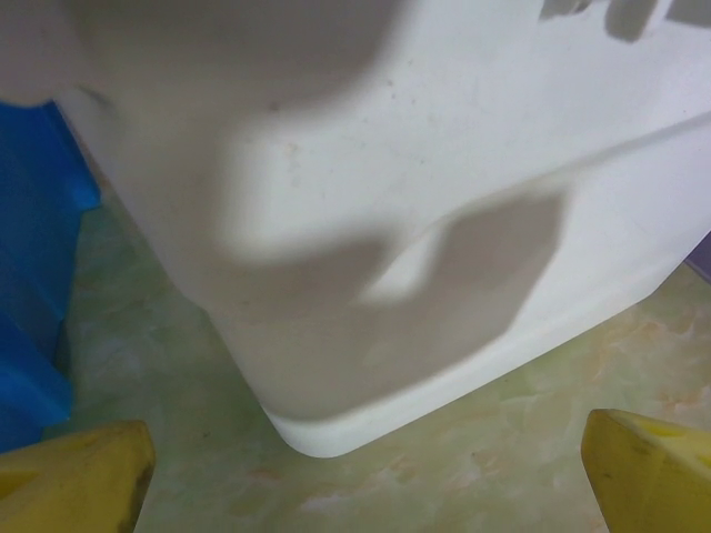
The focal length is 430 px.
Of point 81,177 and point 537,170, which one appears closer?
point 537,170

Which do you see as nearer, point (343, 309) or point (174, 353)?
point (343, 309)

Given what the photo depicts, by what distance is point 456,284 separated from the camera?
0.093 meters

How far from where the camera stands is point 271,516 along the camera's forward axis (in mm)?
145

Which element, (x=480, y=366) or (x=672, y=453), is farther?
(x=480, y=366)

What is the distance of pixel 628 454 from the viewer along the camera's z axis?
0.078 meters

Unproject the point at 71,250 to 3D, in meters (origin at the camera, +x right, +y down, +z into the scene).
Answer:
(-0.151, -0.009, 0.226)

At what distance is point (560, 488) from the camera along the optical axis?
15.0cm

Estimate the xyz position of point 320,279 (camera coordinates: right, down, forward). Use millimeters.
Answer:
(-6, 2, 72)

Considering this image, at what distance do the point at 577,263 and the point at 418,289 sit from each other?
57mm

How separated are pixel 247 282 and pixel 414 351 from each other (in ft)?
0.190

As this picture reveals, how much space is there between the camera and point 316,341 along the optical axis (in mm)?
89

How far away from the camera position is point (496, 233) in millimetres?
84

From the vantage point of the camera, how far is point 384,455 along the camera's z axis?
0.158 meters

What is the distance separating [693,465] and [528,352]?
10.1 centimetres

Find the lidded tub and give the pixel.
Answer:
(423, 212)

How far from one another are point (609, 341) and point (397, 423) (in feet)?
0.349

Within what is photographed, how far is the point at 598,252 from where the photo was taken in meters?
0.119
